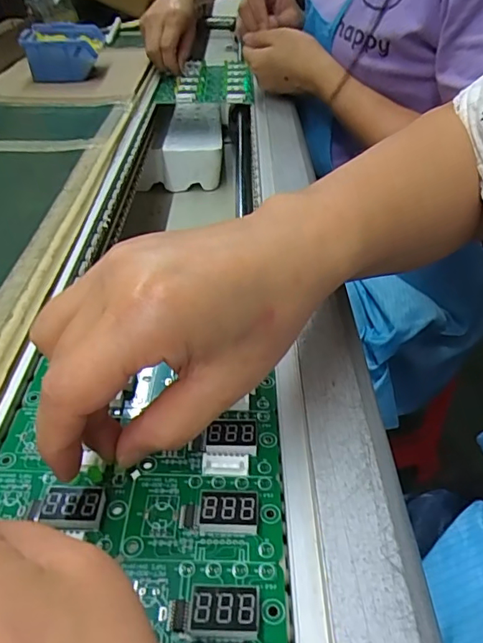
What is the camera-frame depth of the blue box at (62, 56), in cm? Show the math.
Opposite edges: (19, 42), (105, 42)
Actual size across the line of sight ≈ 11.9 cm
Size in pixels = 105 - 19 = 86 px
Focal length ≈ 500 px
Distance from the camera = focal length × actual size / size in pixels = 500 × 11.9 / 86 = 69.2 cm
